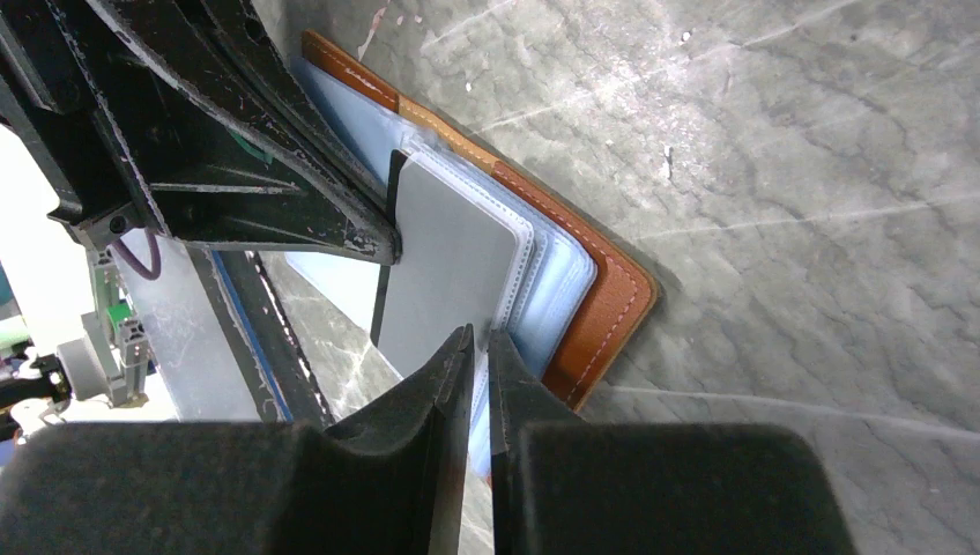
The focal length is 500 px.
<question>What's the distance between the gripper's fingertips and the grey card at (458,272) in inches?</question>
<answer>0.8 inches.</answer>
